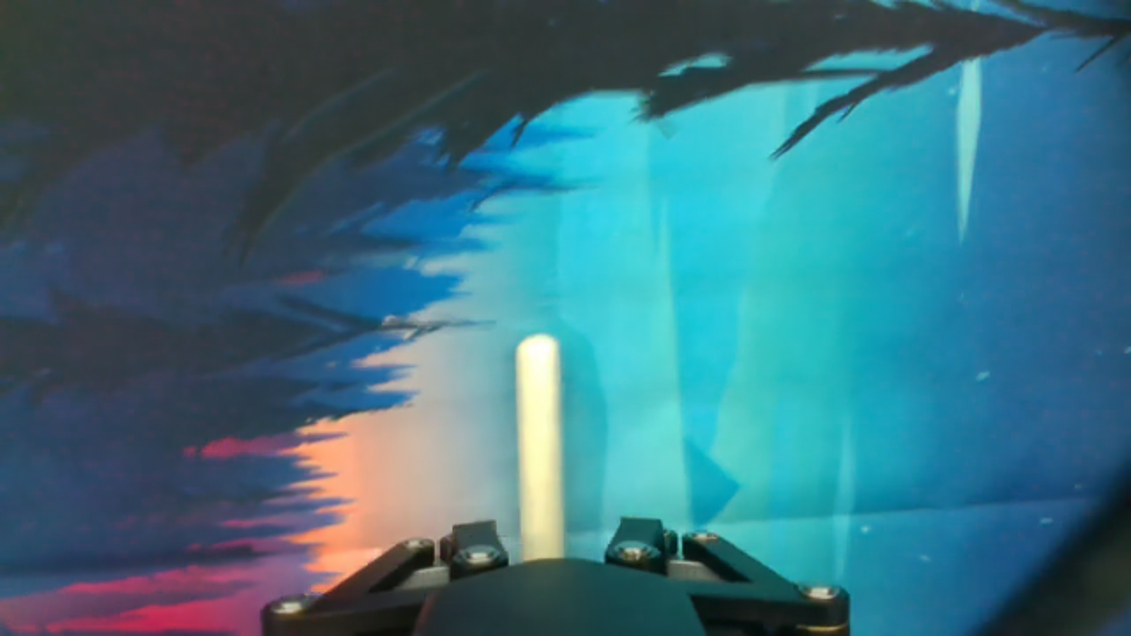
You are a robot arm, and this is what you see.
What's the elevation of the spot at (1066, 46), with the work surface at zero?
About 0.0 centimetres.
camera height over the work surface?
About 29.3 centimetres.
